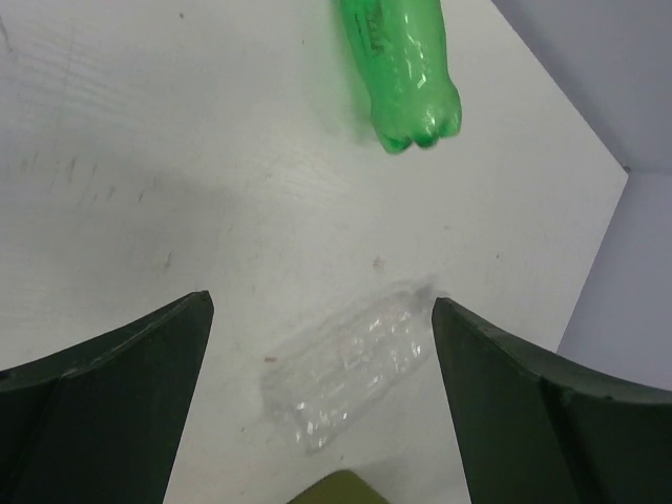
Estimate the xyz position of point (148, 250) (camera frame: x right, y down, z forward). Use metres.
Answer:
(-0.110, -0.004, 0.244)

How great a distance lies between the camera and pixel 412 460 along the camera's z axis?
0.55m

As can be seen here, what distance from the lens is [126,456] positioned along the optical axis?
0.09 m

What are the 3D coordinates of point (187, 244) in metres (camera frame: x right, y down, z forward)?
(-0.092, -0.008, 0.259)

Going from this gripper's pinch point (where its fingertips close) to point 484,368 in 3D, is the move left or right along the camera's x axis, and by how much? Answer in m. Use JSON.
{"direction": "right", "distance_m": 0.041}

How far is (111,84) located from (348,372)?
295 mm

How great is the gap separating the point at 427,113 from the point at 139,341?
0.23 meters

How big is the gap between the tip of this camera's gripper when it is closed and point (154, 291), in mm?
149

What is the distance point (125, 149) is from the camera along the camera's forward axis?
0.721 ft

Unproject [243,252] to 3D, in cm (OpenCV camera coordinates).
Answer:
(-6.3, -0.3, 28.7)

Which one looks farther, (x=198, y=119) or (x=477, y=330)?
(x=198, y=119)

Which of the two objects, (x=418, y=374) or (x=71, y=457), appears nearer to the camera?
(x=71, y=457)

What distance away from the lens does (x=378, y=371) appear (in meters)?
0.42

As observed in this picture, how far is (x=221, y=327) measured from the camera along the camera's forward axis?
294 mm

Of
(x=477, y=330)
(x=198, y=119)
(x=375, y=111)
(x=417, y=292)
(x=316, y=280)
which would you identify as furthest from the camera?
(x=417, y=292)

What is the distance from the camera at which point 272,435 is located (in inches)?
14.27

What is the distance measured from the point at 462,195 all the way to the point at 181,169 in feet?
0.98

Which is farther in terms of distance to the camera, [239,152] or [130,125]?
[239,152]

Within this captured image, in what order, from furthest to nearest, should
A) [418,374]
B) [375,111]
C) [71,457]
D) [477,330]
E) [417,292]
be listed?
[418,374]
[417,292]
[375,111]
[477,330]
[71,457]

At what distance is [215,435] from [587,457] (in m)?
0.31

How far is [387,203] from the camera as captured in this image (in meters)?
0.37

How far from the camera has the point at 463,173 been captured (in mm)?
426

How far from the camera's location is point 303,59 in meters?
0.27

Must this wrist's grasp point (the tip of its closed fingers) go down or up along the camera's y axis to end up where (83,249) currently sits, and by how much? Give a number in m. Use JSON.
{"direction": "up", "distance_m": 0.021}

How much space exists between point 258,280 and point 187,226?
70 mm

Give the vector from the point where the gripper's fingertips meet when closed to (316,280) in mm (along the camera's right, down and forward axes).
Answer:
(-9, 3, 190)

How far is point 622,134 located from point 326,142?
55.9 centimetres
